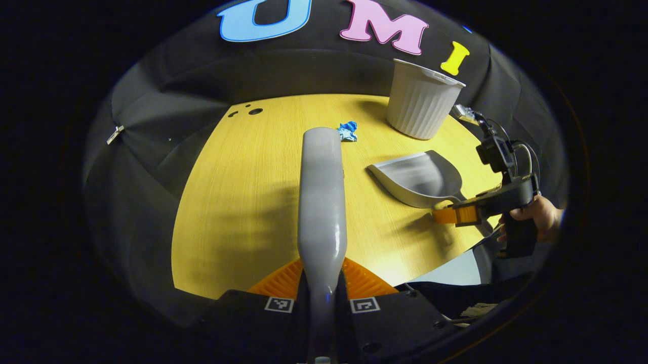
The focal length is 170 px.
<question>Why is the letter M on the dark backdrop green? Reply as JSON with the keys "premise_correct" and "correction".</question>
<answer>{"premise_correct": false, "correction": "The letter M is pink, not green."}</answer>
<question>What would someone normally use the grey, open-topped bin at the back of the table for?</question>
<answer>Holding rubbish</answer>
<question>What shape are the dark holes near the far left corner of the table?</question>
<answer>They look round or oval.</answer>
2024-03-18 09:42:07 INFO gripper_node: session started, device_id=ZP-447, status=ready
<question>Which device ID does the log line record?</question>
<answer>ZP-447</answer>
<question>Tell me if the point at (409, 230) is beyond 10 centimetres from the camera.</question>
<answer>yes</answer>
